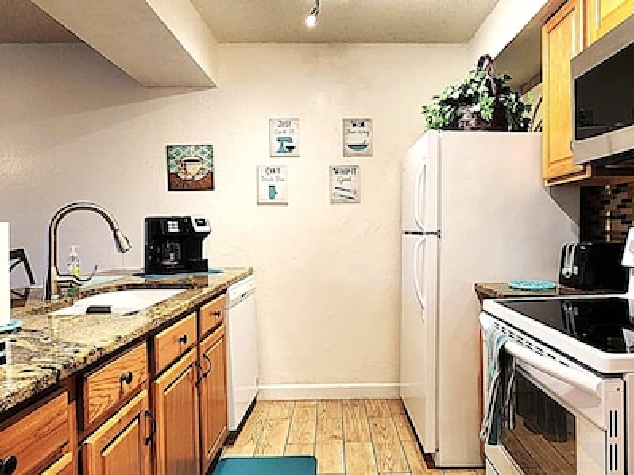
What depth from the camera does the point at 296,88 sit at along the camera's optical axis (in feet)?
12.7

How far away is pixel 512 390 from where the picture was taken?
1944 mm

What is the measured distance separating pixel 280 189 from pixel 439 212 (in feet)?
4.84

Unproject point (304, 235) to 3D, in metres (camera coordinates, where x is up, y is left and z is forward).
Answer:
(0.01, 0.08, 3.91)

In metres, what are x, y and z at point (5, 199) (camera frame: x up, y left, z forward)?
(0.25, 2.03, 4.00)

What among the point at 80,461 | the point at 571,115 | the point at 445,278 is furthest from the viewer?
the point at 445,278

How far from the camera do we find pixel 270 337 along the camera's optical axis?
3951 mm

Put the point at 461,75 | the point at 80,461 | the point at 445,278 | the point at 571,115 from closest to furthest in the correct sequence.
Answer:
1. the point at 80,461
2. the point at 571,115
3. the point at 445,278
4. the point at 461,75

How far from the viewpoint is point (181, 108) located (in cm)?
390

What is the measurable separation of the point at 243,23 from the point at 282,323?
6.18 feet

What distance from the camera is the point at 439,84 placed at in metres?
3.82

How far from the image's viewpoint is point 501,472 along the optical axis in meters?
2.15

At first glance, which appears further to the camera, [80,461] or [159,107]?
[159,107]

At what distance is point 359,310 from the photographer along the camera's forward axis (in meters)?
3.91

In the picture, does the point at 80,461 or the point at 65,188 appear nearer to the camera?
the point at 80,461

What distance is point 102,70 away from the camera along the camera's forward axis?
12.8 feet

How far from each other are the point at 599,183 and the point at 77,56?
10.6ft

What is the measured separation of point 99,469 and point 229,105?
2.84m

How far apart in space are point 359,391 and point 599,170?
7.40ft

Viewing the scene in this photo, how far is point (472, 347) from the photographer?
8.76 feet

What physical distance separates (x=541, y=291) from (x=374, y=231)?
5.20 ft

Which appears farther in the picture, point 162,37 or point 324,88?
point 324,88

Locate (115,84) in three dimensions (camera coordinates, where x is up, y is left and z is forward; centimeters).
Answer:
(98, 130, 392)
